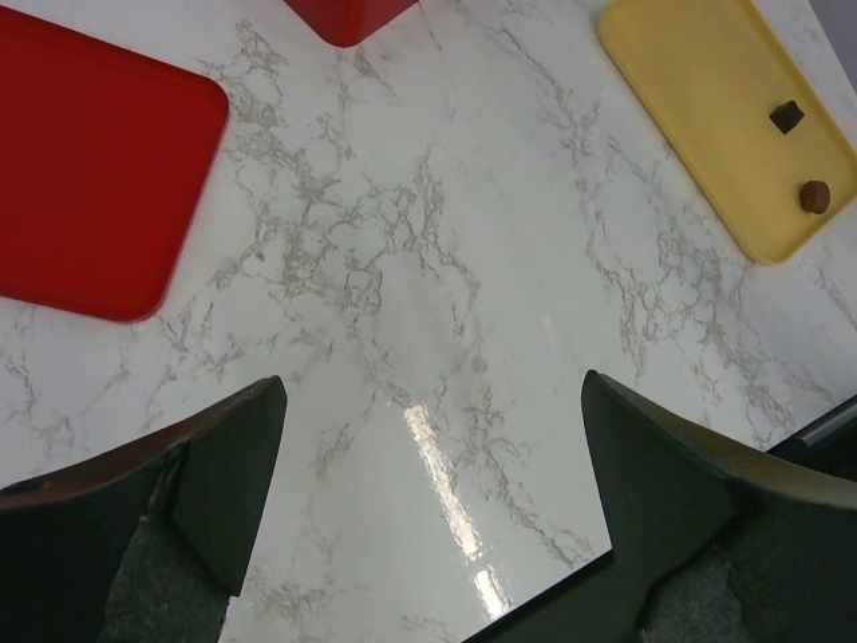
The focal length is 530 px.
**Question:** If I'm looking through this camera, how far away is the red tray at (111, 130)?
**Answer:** about 35.1cm

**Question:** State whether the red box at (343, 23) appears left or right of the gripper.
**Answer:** left

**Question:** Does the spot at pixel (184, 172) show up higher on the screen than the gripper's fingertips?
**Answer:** yes

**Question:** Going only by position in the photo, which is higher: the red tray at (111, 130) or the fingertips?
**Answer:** the red tray at (111, 130)

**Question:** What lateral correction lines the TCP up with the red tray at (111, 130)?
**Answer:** 21.7cm to the left

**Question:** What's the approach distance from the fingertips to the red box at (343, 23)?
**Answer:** about 34.5cm

